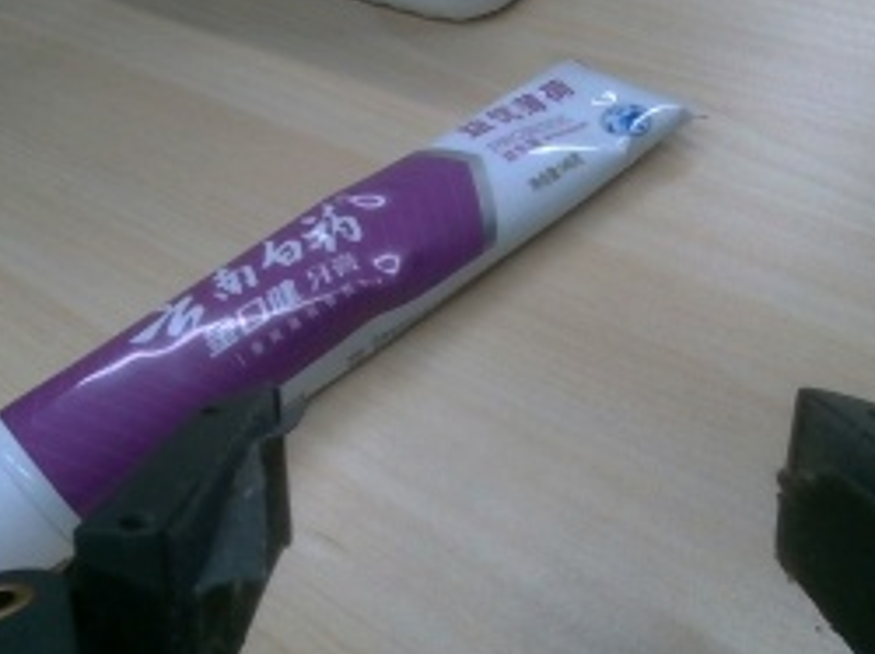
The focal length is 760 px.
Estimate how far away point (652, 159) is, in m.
0.205
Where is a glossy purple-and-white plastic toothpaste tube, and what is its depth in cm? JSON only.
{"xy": [299, 309], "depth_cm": 15.1}
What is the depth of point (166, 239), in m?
0.202
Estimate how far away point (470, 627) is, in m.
0.138
